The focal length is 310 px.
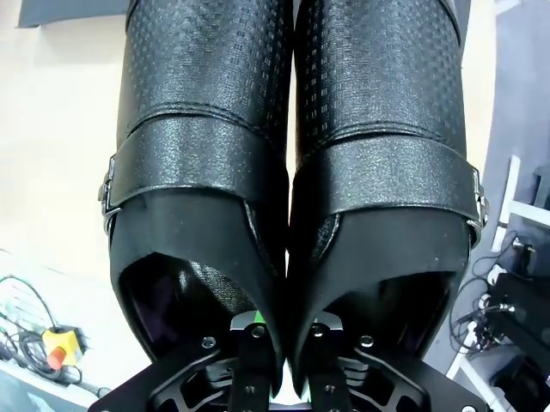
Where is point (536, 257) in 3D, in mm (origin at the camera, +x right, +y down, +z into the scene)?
(1452, 254, 1283)

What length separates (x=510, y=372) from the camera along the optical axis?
4.765 ft

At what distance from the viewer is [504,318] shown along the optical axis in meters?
1.11

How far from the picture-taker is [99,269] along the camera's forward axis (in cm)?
40.1

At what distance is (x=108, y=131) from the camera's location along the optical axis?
0.36 meters

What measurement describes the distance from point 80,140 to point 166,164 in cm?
36.3

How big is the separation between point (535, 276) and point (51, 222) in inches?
75.34

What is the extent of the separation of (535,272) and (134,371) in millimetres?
1923

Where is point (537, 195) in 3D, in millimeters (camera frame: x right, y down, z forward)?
(1389, -90, 1233)

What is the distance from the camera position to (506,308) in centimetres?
108.9

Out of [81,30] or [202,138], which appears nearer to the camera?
[202,138]

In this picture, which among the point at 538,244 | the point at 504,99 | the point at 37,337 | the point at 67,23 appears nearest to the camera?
the point at 67,23

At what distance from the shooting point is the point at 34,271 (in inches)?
21.78

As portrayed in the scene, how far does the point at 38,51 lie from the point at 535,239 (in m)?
2.06

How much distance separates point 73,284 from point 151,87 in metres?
0.62

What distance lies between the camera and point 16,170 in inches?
14.67

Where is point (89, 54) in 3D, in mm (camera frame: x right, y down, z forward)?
(-262, -222, 343)

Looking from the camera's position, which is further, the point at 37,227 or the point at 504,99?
the point at 504,99

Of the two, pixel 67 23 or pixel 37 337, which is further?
pixel 37 337

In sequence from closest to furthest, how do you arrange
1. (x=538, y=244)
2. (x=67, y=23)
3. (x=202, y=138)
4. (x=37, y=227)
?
1. (x=202, y=138)
2. (x=67, y=23)
3. (x=37, y=227)
4. (x=538, y=244)

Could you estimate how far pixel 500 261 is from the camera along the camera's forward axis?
4.283 ft

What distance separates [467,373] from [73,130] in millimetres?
1990

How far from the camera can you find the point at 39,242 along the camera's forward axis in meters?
0.39
